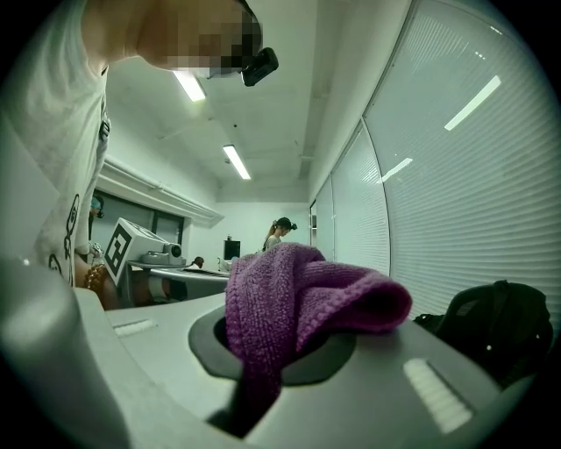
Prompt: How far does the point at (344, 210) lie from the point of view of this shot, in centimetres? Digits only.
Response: 156.7

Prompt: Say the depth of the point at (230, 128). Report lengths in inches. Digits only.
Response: 85.3

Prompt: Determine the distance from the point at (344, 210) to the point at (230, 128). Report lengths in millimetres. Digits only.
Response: 2493

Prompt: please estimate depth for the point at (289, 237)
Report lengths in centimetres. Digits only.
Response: 377.2

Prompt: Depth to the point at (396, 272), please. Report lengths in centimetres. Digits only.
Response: 64.7

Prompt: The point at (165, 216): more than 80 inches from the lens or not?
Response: yes

